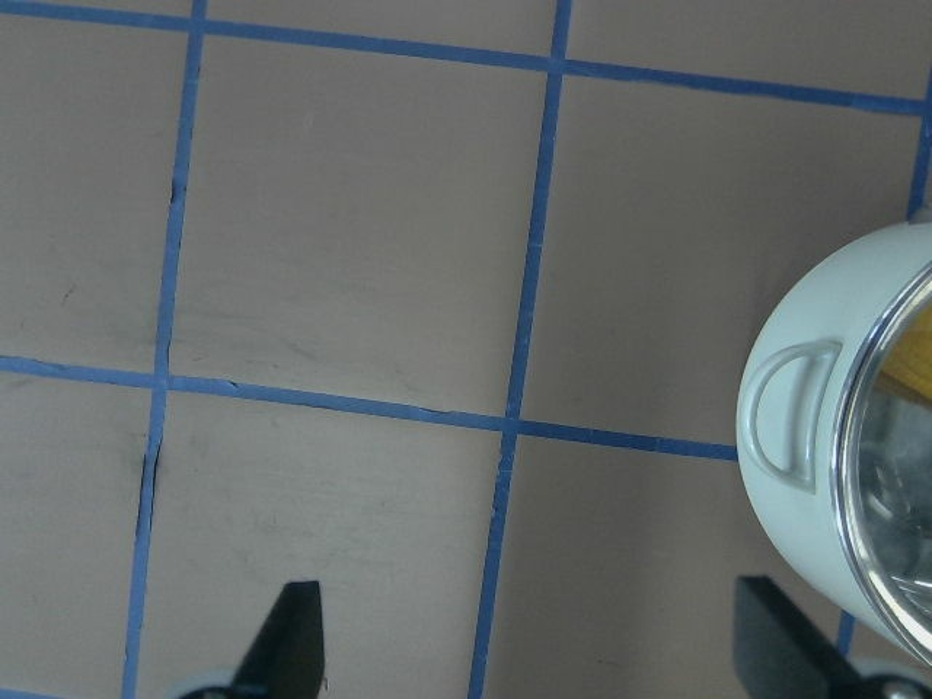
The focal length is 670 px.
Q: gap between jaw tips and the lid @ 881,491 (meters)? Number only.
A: 0.343
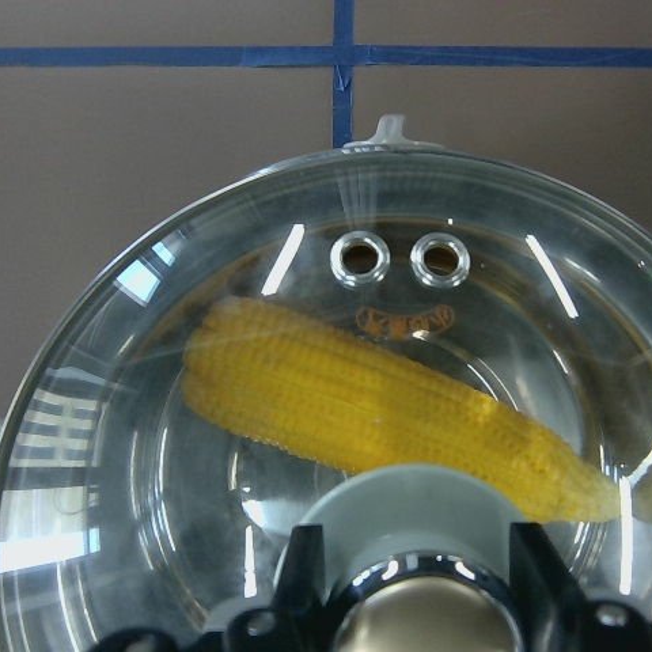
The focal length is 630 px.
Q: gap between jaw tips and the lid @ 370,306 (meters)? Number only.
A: 0.109
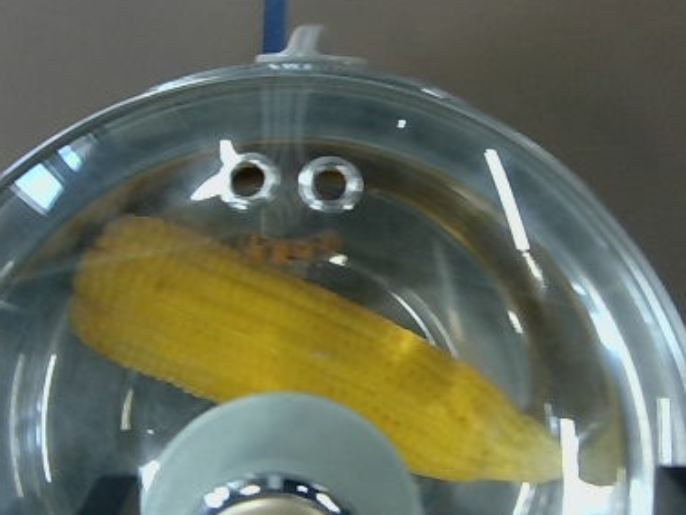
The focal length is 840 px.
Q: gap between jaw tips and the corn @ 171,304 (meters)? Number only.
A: 0.128
